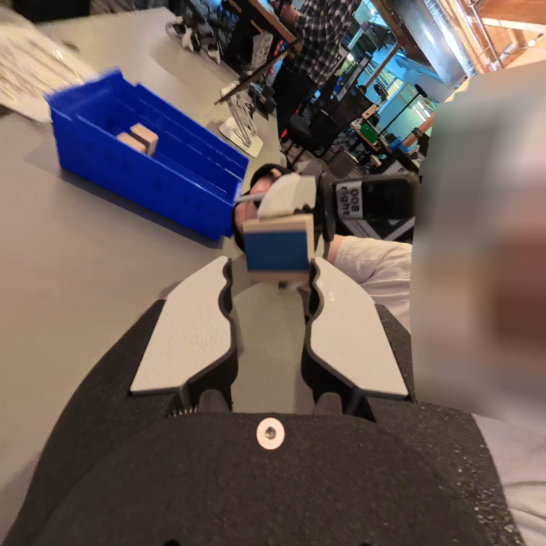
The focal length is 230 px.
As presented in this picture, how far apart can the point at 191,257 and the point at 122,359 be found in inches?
14.28

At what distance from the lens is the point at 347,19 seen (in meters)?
1.47

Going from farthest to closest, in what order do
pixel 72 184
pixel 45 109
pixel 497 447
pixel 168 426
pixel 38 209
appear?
pixel 45 109
pixel 72 184
pixel 38 209
pixel 497 447
pixel 168 426

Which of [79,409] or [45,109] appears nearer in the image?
[79,409]

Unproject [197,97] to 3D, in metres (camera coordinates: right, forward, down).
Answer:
(-0.294, 0.892, -0.685)

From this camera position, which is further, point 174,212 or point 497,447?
point 174,212

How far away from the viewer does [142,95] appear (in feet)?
1.46

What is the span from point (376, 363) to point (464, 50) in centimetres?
728.0

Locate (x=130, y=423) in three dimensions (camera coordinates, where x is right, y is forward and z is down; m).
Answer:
(-0.034, 0.054, 0.035)

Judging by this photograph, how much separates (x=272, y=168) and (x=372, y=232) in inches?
28.34

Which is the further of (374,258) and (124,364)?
(374,258)

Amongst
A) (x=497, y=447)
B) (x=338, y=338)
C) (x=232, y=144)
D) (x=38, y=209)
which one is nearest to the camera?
(x=338, y=338)

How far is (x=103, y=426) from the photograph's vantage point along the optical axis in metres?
0.05

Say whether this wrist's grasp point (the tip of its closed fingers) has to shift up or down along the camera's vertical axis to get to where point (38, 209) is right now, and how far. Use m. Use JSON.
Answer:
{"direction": "up", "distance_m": 0.076}

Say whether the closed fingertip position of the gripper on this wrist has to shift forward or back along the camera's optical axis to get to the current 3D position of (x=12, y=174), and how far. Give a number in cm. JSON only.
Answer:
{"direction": "forward", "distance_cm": 16.6}

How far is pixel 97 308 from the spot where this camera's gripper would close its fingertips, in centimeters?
26.2

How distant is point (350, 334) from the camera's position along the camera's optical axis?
79 millimetres

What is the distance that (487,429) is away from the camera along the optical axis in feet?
0.88

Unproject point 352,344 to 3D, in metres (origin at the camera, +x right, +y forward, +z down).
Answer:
(0.026, 0.075, 0.024)

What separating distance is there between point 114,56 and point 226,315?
1009mm

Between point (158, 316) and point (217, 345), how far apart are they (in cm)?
2.7

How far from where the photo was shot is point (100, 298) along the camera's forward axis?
0.29 m

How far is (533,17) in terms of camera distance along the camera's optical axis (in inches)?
133.53

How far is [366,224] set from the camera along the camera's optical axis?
33.01 inches

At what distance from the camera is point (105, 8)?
7.969ft

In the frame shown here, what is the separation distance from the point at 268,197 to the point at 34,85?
1.892 ft

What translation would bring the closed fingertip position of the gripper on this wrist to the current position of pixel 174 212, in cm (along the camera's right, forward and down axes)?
(-17.7, 26.9, -10.2)
